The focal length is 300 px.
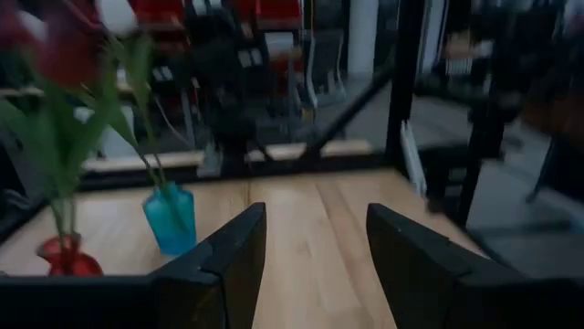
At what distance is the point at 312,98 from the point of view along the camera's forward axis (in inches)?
121.16

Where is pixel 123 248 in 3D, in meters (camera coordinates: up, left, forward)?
(-0.123, 0.259, 0.445)

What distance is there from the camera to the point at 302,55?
115.04 inches

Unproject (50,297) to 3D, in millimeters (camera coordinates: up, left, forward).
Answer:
(-16, 29, 35)

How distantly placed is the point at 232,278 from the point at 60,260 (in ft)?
1.033

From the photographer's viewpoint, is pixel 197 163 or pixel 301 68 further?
pixel 301 68

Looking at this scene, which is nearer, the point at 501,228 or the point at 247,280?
the point at 247,280

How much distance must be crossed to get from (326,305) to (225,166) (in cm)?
39.2

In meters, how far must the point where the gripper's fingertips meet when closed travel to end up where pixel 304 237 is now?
0.360

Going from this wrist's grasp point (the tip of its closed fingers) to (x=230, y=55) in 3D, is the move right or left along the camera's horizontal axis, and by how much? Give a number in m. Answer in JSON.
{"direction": "left", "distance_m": 0.101}

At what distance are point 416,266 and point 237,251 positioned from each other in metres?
0.044

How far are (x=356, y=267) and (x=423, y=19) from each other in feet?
1.500

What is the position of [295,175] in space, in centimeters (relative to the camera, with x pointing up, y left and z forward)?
(-1.9, -0.3, 64.4)

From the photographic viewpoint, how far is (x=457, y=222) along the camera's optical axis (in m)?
0.478

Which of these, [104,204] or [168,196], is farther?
[104,204]

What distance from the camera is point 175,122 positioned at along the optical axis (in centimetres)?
317.2

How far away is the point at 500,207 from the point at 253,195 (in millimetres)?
2080

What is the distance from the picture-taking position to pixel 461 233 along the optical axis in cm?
45.4

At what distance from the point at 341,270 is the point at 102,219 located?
0.420m

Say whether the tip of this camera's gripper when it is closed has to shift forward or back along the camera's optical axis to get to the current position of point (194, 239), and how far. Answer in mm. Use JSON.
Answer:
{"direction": "forward", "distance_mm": 319}

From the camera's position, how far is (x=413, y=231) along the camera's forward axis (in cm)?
8.1

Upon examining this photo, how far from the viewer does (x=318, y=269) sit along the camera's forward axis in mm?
395

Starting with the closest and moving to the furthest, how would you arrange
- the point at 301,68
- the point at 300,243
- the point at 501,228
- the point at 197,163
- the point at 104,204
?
the point at 300,243, the point at 104,204, the point at 197,163, the point at 501,228, the point at 301,68

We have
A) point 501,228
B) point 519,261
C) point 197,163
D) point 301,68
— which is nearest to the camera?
point 197,163

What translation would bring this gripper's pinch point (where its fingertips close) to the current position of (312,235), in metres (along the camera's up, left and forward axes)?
(-0.087, -0.019, 0.350)

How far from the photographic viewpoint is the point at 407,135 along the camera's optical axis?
62.0 cm

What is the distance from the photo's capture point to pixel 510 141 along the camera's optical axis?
69.4cm
